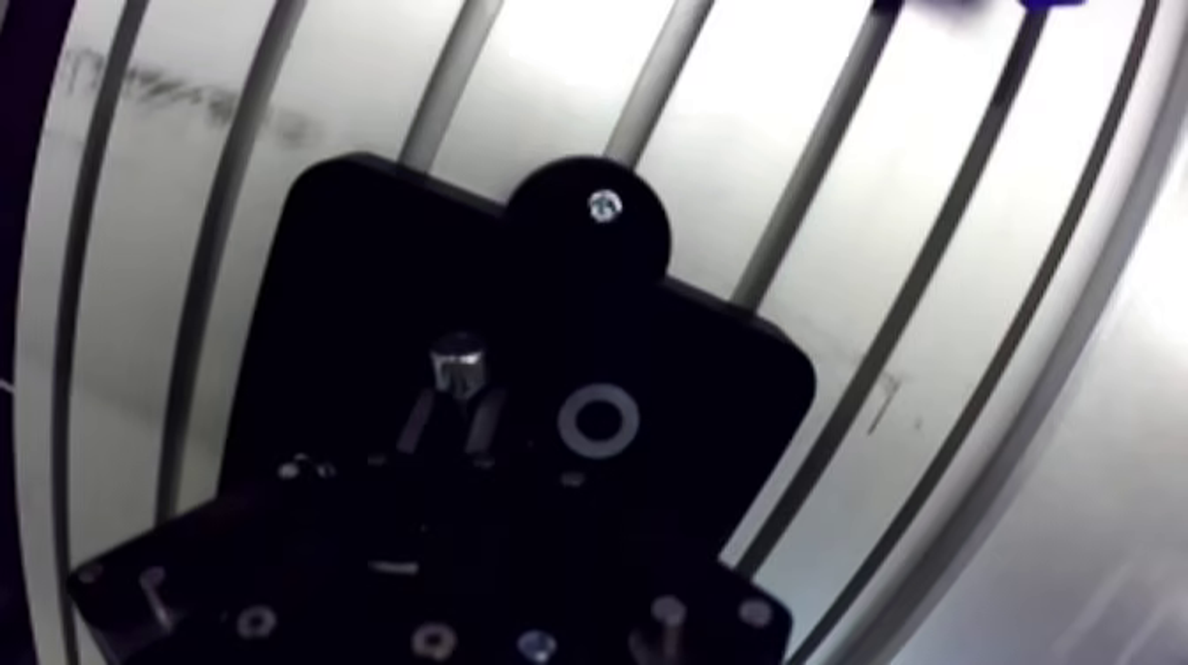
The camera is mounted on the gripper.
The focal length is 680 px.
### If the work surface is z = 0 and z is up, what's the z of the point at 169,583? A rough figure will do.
Approx. 98mm.

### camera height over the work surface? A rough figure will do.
Approx. 179mm.

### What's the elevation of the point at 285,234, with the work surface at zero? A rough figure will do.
Approx. 16mm.

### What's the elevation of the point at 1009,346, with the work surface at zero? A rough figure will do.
Approx. 0mm.

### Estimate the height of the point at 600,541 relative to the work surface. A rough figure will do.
Approx. 84mm.

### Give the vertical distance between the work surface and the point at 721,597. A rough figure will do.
Approx. 101mm.

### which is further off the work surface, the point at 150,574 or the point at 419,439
The point at 150,574.

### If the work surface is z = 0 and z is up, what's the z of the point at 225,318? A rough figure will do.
Approx. 0mm.

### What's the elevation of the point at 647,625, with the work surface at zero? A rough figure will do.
Approx. 106mm.

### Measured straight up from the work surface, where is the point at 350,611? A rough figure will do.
Approx. 107mm.

